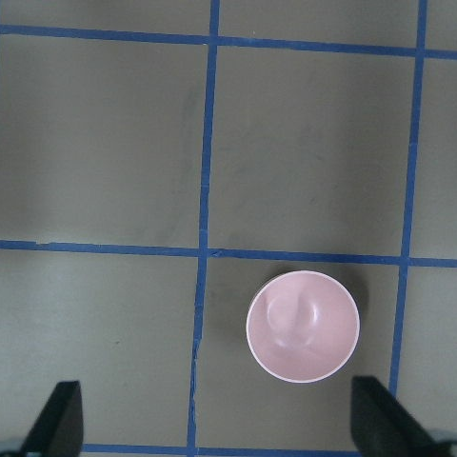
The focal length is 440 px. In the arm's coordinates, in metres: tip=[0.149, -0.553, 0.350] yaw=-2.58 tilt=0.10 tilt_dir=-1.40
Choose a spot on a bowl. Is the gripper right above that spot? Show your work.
Bowl: at (303, 319)
Spot straight below the gripper: (183, 277)
Offset right in the picture ≈ 0.137 m
Offset up in the picture ≈ -0.052 m
Picture right, in the arm's axes = (cos(yaw), sin(yaw)) = (cos(-2.58), sin(-2.58)) = (-0.846, -0.533)
Picture up, in the arm's axes = (-sin(yaw), cos(yaw)) = (0.533, -0.846)
Move = offset right × picture right + offset up × picture up = 0.137 × (-0.846, -0.533) + (-0.052) × (0.533, -0.846) = (-0.144, -0.029) m
New position = tip + move = (0.149, -0.553) + (-0.144, -0.029) = (0.005, -0.582) m
Length of the move = √((-0.144)² + (-0.029)²) = 0.147 m
Lined up (within 0.02 m)? 0.147 ≥ 0.02, so no
